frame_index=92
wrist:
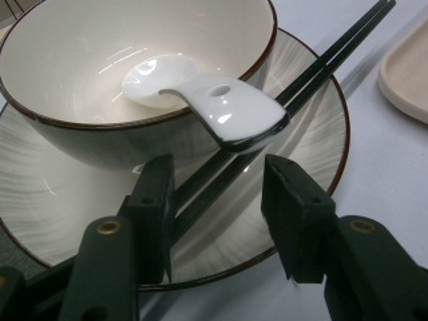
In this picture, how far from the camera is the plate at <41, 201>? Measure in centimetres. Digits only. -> 14.2
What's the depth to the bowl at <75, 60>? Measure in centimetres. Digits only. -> 14.8
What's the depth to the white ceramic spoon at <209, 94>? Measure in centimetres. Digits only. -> 8.1
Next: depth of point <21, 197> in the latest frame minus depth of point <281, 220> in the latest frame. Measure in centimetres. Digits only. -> 5.1
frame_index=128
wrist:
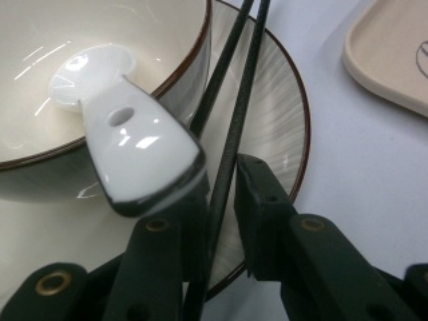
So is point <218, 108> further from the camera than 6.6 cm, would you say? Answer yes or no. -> Yes.
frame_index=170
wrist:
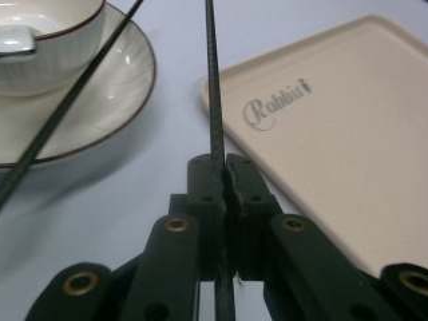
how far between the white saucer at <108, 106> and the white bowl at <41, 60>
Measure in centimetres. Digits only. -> 6.5
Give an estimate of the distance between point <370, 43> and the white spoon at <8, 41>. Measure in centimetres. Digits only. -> 42.8
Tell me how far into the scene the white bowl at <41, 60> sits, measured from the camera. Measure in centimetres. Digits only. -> 14.3
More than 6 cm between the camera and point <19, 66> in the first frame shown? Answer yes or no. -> Yes.
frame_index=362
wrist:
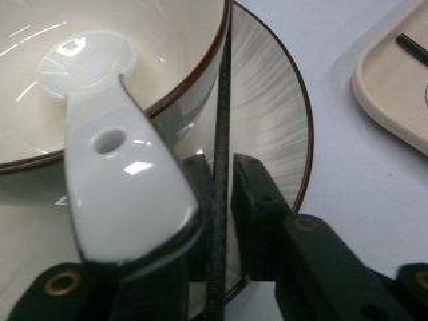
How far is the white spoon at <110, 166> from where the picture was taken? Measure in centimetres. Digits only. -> 4.4
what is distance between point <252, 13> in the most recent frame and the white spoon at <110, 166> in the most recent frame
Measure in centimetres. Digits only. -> 12.8
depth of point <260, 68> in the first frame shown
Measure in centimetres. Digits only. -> 10.5
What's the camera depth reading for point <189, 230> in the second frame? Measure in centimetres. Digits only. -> 7.5
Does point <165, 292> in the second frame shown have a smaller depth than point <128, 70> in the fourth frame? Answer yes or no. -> Yes.
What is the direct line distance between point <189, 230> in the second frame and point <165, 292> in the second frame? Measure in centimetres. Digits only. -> 2.5
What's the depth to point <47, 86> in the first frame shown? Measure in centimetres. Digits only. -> 13.4
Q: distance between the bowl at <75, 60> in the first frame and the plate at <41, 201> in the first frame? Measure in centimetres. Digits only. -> 7.6
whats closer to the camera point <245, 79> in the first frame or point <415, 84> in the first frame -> point <245, 79> in the first frame
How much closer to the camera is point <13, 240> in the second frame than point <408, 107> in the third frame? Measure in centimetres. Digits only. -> 21.7
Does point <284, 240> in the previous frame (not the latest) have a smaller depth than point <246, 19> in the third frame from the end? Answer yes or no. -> Yes.
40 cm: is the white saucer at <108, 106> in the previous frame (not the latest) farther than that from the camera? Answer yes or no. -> No.
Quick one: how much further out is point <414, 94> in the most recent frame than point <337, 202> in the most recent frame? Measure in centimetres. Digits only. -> 3.0
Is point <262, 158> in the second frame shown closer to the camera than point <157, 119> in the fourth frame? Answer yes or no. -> No.
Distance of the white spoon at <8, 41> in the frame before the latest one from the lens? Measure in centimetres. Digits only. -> 10.8
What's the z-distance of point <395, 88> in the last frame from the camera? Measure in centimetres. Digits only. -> 16.8
